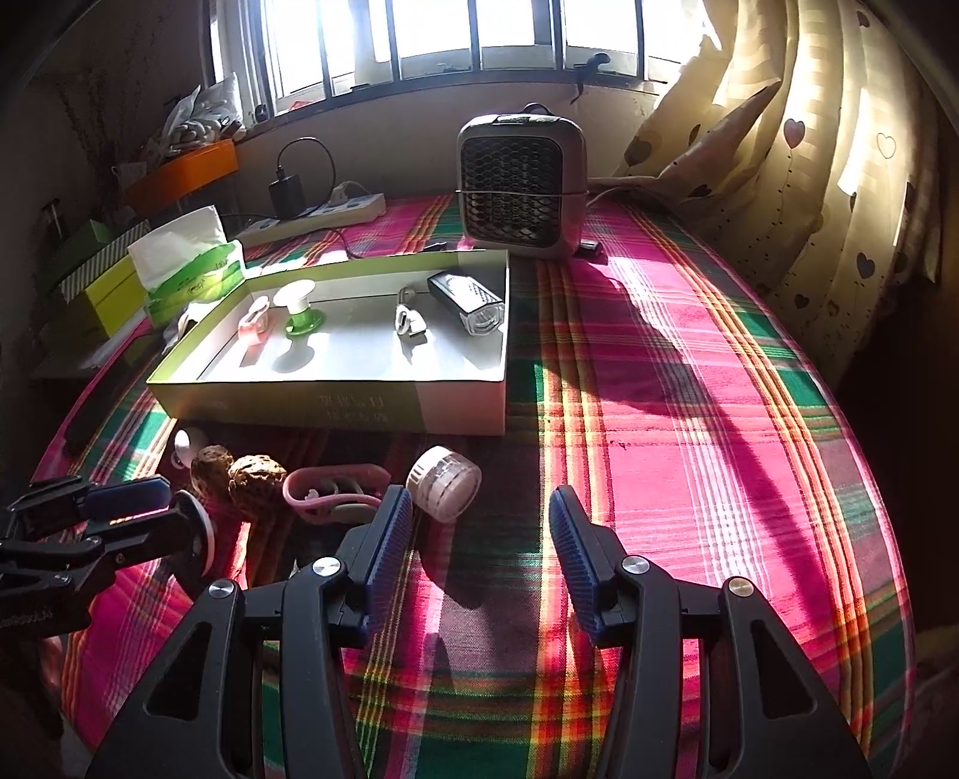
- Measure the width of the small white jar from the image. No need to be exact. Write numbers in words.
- Twenty-eight millimetres.
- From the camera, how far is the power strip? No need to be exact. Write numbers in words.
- Four hundred sixty-five millimetres.
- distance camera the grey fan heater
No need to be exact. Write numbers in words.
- Two hundred sixty-nine millimetres.
